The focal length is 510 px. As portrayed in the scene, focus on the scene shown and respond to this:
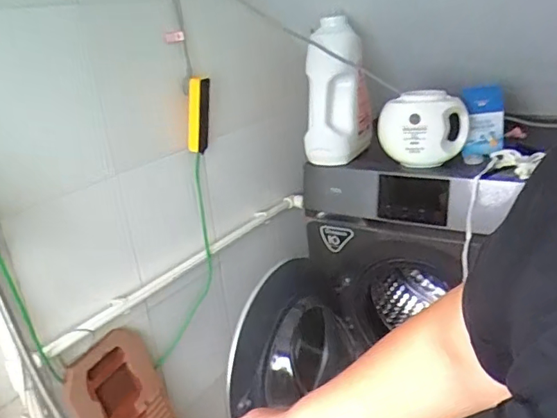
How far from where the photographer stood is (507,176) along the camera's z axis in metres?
1.055

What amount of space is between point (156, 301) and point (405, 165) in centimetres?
64.9

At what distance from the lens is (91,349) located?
103.0cm

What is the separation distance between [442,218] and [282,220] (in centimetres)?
49.5

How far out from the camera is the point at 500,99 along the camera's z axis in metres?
1.171

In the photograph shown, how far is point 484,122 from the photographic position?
117.5cm

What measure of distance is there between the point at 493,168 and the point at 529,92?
230 millimetres

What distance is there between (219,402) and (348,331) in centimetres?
40.0

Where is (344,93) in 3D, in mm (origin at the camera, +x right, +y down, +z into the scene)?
(158, -274, 1204)

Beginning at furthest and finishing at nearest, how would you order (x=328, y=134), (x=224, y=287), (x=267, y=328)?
1. (x=224, y=287)
2. (x=328, y=134)
3. (x=267, y=328)

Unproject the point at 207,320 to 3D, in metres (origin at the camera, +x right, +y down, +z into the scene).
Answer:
(-0.187, 0.295, 1.331)

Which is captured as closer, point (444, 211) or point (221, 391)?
point (444, 211)

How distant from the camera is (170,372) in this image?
1.254m

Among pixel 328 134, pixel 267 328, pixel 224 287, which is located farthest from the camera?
pixel 224 287

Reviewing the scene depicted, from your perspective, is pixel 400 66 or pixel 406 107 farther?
pixel 400 66

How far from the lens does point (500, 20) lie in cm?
112.6

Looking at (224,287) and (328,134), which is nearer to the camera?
(328,134)

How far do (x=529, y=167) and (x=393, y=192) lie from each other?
29.4cm

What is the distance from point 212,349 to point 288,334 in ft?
1.026

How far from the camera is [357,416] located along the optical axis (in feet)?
1.610

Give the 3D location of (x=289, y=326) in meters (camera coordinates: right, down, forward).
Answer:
(0.025, 0.264, 1.133)

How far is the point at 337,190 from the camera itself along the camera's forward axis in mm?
1269

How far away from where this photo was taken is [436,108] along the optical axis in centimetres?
110.9
